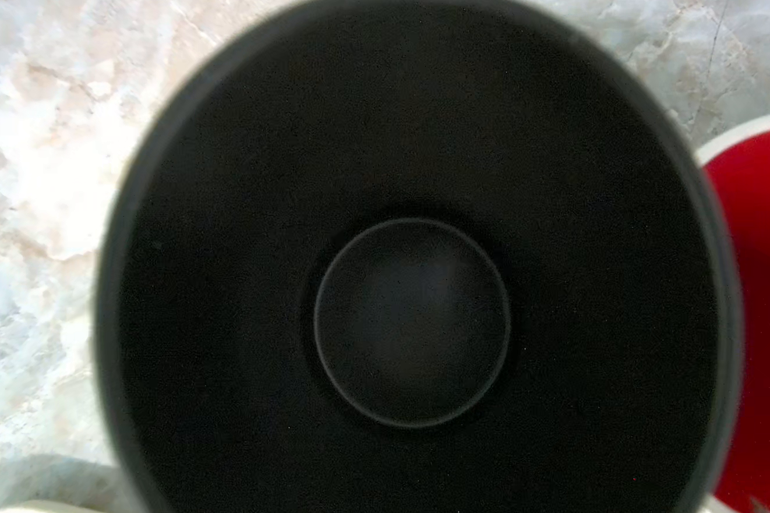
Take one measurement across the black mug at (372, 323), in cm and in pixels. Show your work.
Physical span: about 9.1 cm
Edge pixels: (95, 322), (740, 326)
Span in pixels = sqrt((740 - 95)^2 + (326 - 322)^2) = 645 px
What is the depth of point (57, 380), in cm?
15.6
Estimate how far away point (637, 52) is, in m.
0.17
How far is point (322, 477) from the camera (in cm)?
9.7
